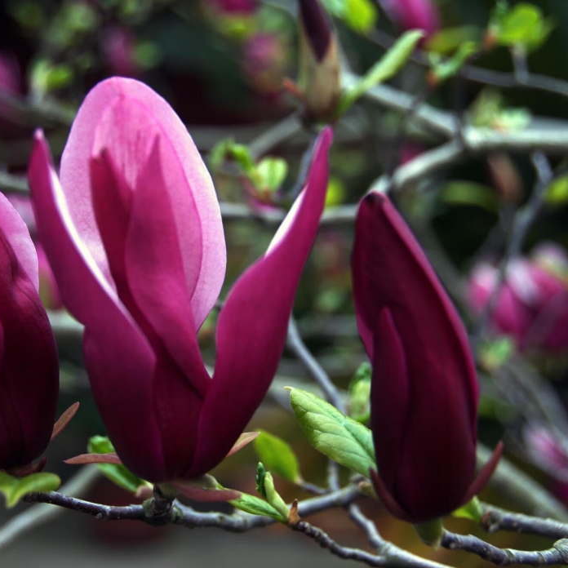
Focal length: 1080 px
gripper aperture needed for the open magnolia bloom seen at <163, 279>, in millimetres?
roughly 60 millimetres

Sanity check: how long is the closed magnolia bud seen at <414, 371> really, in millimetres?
About 76 millimetres, I think.

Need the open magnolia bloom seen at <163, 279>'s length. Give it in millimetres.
About 94 millimetres, I think.

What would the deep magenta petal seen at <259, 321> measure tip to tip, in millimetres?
Estimated 85 millimetres.

